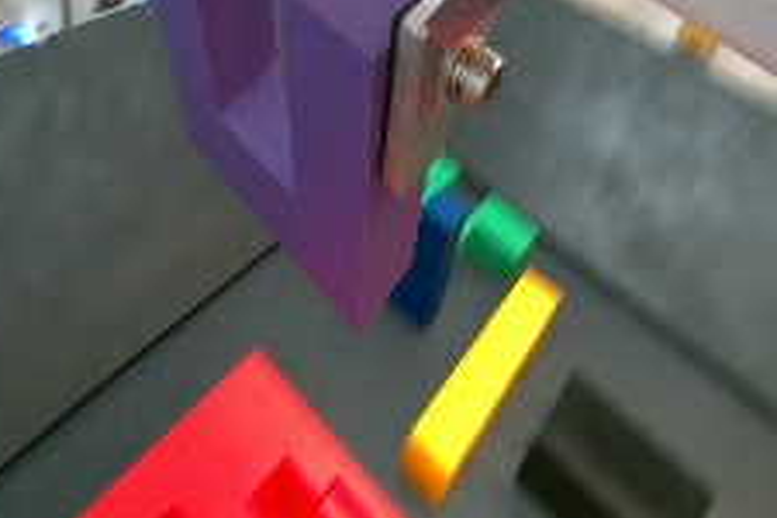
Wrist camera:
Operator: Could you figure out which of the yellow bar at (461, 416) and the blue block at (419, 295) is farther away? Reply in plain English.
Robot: The blue block, it's more distant.
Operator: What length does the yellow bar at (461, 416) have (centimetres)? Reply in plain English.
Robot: 20.3 cm.
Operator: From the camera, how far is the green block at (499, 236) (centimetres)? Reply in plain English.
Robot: Looks like 56.1 cm.
